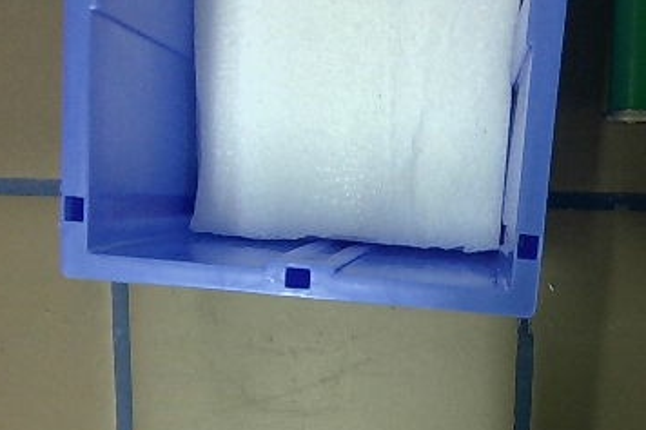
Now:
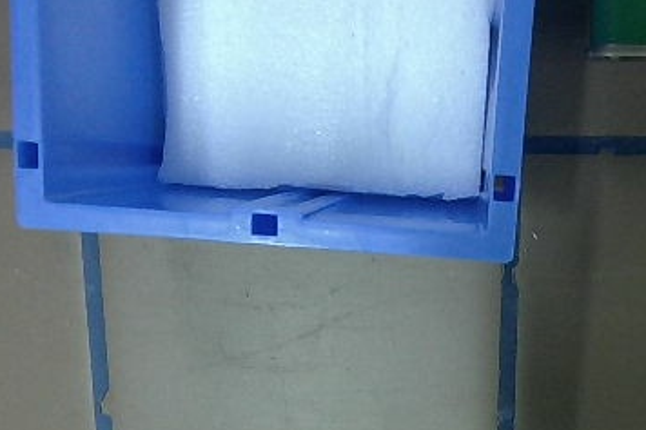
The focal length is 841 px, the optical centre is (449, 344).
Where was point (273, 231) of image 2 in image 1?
[305, 284]
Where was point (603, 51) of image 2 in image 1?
[620, 116]
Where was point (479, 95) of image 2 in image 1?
[500, 153]
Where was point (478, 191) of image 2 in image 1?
[497, 244]
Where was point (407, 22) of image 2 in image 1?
[432, 84]
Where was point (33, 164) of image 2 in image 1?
[78, 217]
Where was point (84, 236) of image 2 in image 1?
[115, 283]
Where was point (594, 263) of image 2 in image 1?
[607, 315]
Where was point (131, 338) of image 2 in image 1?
[156, 380]
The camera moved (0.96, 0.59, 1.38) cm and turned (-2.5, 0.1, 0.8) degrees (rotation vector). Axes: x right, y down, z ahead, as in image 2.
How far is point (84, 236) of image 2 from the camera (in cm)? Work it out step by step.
In image 1: (115, 283)
Lens distortion: small
With the camera's turn undone = (115, 283) rotated by (2.5, -0.1, -0.8) degrees = (111, 251)
Parallax in x = 111 − 84 = 27 px
Pixels from centre = 111 − 449 = -338 px
Depth = (focal length × move right − pixels from centre × move ahead) ÷ parallax = (841 × 0.96 − (-338) × 1.38) ÷ 27 = (807.36 − (-466.44)) ÷ 27 = 1273.8 ÷ 27 = 47.2 cm
